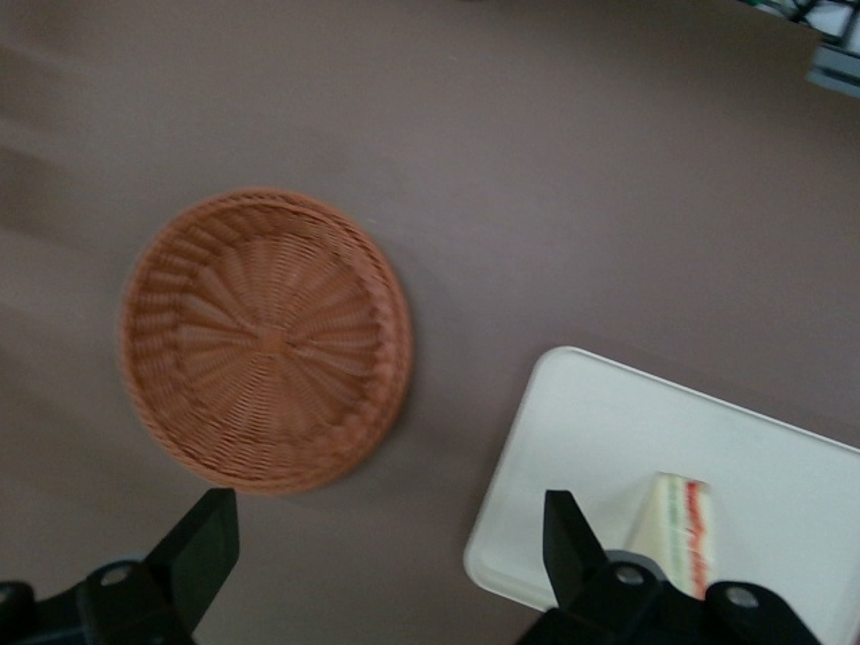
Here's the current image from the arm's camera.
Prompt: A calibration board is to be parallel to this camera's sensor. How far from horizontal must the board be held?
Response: ~6 degrees

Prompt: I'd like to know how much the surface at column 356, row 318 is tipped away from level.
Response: ~2 degrees

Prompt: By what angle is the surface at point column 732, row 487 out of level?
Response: ~1 degree

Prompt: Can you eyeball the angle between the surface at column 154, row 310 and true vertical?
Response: ~35 degrees

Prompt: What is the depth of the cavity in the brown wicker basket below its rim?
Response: ~4.4 cm

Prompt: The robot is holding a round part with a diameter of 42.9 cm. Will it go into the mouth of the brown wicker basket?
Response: no

